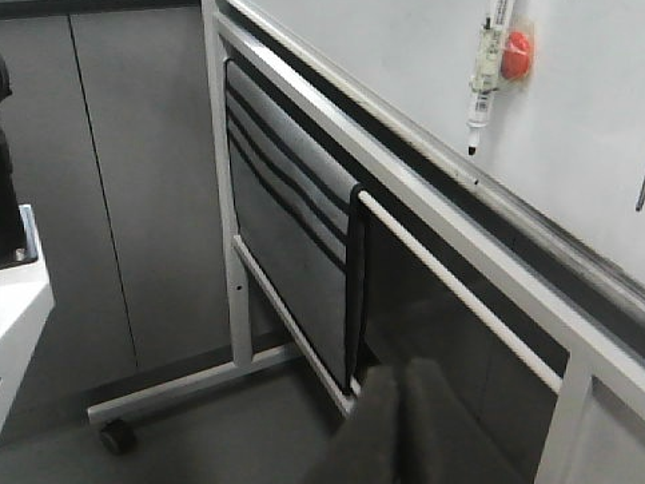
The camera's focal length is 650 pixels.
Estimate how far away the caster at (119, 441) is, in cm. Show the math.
Real size ≈ 7.0 cm
Opposite edges: (110, 421), (126, 454)
Size in the image = √((126 - 110)² + (454 - 421)²) = 37 px
Distance from the camera = focal length × real size / size in the image = 650 × 7.0 / 37 = 123.0 cm
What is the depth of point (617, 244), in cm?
36.1
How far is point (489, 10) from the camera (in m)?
0.383
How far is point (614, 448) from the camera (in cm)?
41.1
